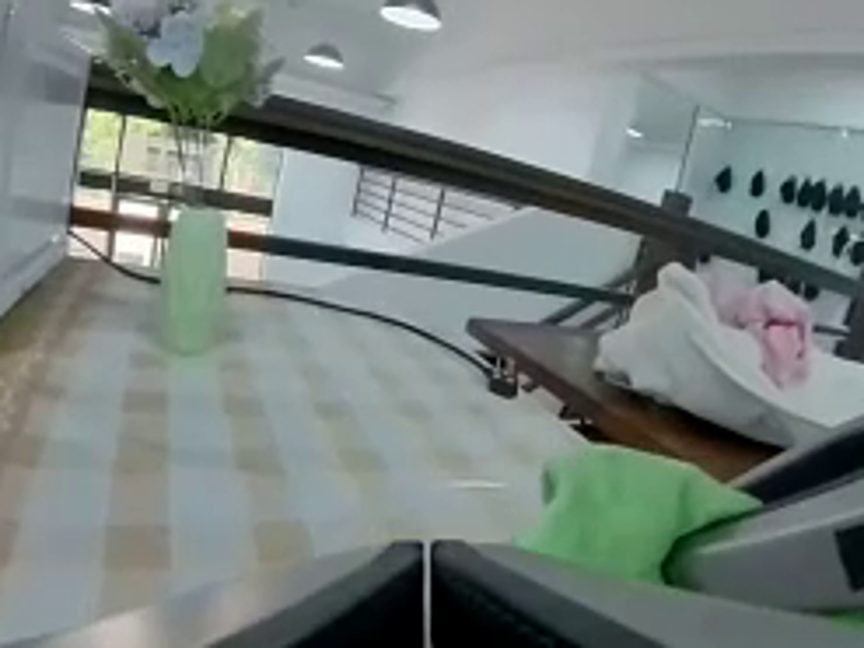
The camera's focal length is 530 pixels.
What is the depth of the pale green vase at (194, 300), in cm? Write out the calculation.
Actual size ≈ 12.2 cm
Opposite edges: (194, 208), (194, 352)
Apparent size = 352 - 208 = 144 px
Depth = focal length * actual size / apparent size = 530 * 12.2 / 144 = 44.9 cm
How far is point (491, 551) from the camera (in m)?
0.100
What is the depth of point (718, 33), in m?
2.855
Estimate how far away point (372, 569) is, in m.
0.092
